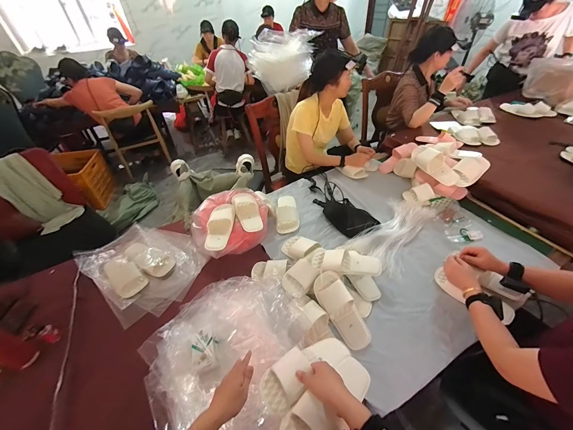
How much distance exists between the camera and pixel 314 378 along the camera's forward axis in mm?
473

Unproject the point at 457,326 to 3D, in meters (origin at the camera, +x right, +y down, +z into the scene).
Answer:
(0.519, 0.337, 0.755)

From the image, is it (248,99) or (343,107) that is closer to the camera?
(343,107)

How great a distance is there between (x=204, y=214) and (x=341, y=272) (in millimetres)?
566

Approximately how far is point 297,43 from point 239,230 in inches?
52.11

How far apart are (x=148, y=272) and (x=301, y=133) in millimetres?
969

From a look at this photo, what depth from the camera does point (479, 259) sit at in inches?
31.79

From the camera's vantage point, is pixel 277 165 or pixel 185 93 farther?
pixel 185 93

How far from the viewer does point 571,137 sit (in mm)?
1219

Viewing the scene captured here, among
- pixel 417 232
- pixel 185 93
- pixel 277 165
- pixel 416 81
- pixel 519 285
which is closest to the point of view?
pixel 519 285

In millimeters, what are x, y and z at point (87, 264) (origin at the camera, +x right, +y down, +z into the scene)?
(-747, 187, 937)

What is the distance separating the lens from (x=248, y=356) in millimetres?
598

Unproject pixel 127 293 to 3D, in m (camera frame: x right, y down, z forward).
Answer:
(-0.543, 0.267, 0.851)

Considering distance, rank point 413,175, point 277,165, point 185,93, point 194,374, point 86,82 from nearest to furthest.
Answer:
1. point 194,374
2. point 413,175
3. point 277,165
4. point 86,82
5. point 185,93

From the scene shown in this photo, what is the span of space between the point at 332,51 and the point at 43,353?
152.0 centimetres

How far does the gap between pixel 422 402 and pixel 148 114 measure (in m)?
2.617

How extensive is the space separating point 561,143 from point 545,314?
95.7 centimetres

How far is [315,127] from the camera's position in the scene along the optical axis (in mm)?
1354

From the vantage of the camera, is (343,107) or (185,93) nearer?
(343,107)

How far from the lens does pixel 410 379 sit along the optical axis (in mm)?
671

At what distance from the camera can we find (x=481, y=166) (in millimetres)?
1068

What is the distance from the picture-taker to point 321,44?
162.2 centimetres

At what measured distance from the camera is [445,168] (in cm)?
107.8
